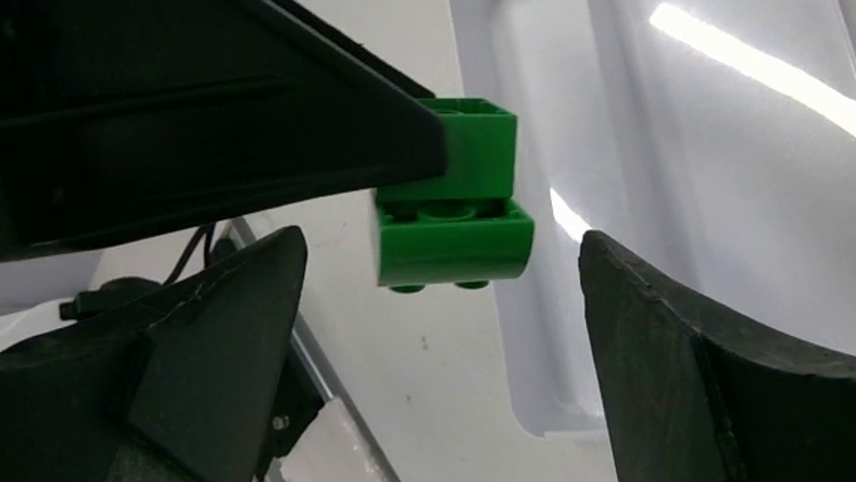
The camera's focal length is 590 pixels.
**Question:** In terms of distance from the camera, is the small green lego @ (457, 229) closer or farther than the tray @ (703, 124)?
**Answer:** closer

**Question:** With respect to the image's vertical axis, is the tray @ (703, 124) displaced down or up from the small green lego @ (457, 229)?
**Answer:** up

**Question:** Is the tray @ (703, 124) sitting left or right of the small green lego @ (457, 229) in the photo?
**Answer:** right

